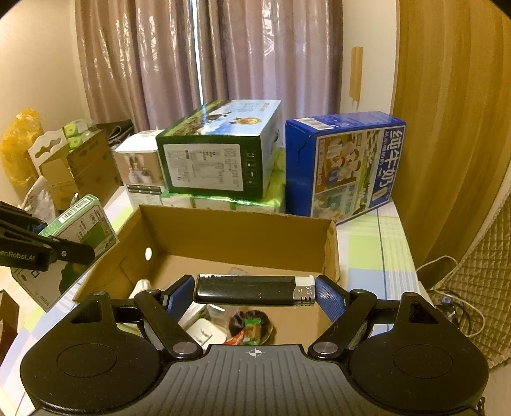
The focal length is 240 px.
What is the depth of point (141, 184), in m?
0.520
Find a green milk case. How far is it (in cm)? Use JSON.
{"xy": [220, 154], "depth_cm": 39.4}
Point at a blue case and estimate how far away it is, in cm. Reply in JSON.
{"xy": [345, 166], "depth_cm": 42.2}
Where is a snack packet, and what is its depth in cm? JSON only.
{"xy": [251, 330], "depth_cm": 30.7}
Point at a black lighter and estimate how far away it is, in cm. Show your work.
Position in the image: (246, 290)
Opposite edges: (255, 275), (255, 306)
Size in pixels = 306 - 275 = 31 px
True size ≈ 1.8 cm
Depth = focal length × true size / size in pixels = 240 × 1.8 / 31 = 13.9 cm
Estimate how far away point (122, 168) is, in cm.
50.0
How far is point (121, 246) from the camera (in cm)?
34.7
